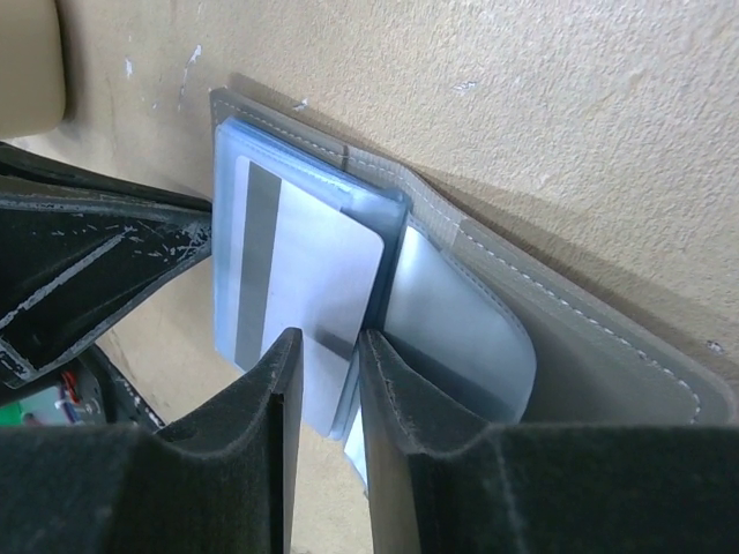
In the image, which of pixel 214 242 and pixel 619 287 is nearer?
pixel 619 287

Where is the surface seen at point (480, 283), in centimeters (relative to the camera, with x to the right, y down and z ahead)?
(2.6, 0.2, 12.1)

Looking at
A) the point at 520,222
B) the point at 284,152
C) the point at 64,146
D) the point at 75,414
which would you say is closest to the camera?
the point at 520,222

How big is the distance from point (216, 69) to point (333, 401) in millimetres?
118

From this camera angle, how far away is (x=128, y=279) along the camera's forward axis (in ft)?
0.553

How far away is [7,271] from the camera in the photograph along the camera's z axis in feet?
0.475

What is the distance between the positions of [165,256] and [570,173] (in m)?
0.131

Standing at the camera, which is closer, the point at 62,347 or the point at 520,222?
the point at 520,222

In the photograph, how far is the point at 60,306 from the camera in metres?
0.159

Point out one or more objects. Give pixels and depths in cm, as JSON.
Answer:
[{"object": "white credit card", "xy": [298, 254], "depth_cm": 14.4}]

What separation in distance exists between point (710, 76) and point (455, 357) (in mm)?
76

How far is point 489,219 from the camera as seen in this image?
0.119 meters

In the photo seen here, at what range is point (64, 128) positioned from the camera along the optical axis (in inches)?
10.84

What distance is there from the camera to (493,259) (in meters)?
0.119

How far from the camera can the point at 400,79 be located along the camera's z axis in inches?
4.82

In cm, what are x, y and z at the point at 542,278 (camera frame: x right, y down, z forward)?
(3.8, 0.0, 11.4)

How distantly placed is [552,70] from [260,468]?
0.090 metres

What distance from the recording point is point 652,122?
0.092 meters
